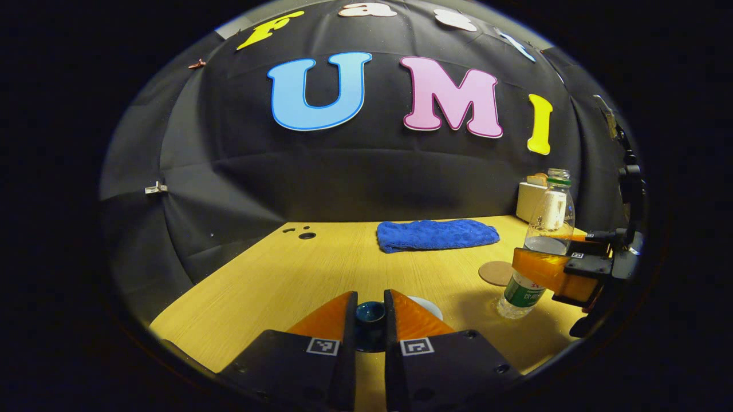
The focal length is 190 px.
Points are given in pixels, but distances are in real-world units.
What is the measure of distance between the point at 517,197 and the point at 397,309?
2.425 feet

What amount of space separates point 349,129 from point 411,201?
12.41 inches

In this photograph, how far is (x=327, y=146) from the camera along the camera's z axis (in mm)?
499

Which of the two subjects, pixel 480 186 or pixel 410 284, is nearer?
pixel 410 284

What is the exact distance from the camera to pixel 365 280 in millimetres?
305

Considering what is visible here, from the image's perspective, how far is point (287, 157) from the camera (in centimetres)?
51.4

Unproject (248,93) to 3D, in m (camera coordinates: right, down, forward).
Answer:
(-0.399, -0.453, 0.398)

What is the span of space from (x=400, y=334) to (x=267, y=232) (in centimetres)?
69.3

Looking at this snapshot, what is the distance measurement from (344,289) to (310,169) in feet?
1.359

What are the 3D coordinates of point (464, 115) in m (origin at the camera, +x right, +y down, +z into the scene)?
(0.297, -0.328, 0.428)

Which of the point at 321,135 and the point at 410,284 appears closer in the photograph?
the point at 410,284

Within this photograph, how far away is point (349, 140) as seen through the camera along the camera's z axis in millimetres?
490

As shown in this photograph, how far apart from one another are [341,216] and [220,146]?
55.1cm

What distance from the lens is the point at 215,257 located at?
51.3 cm

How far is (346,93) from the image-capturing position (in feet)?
1.388

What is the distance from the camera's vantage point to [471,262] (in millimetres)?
323

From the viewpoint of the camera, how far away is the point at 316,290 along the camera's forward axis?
0.273 metres

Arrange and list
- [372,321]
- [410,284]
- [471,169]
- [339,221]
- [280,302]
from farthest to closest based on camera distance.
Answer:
[339,221] → [471,169] → [410,284] → [280,302] → [372,321]

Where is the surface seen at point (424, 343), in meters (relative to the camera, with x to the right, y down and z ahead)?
(0.028, 0.072, 0.062)

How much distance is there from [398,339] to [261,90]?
0.715m

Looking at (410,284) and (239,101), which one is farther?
(239,101)

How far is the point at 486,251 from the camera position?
0.356 m

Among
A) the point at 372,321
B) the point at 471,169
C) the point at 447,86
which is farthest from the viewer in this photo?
the point at 471,169
